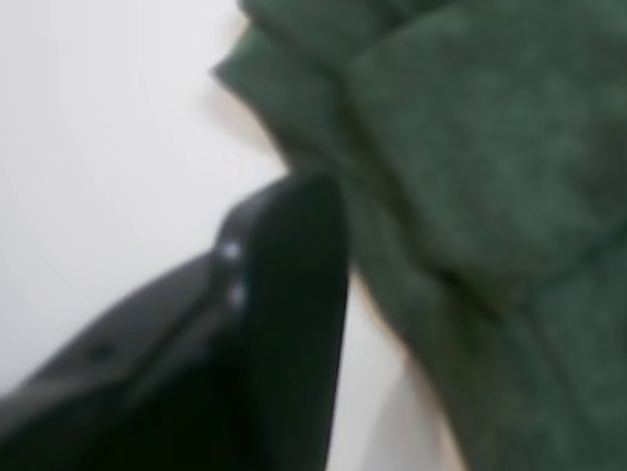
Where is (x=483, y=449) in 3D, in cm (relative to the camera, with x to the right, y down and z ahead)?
(4.1, 5.2, 19.6)

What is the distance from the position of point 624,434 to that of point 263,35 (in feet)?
0.400

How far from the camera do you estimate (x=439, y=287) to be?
192 millimetres

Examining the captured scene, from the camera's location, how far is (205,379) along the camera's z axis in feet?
0.289

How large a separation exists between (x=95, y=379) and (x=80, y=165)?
0.524 feet

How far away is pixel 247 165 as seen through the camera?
21.3cm

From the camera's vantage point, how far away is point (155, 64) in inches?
8.63

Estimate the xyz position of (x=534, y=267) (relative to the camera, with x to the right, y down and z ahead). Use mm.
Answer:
(46, 7, 169)

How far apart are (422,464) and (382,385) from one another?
0.89 inches

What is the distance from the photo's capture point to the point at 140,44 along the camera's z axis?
0.220 meters

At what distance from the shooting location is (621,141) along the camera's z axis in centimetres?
15.7

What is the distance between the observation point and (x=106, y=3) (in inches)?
8.75

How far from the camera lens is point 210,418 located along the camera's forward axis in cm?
9.0

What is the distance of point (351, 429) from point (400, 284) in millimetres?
42

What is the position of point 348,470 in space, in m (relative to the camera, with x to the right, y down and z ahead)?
(0.010, 0.061, 0.214)

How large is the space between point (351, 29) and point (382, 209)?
1.60 inches

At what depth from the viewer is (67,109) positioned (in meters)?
0.232

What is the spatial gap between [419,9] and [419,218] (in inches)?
1.72
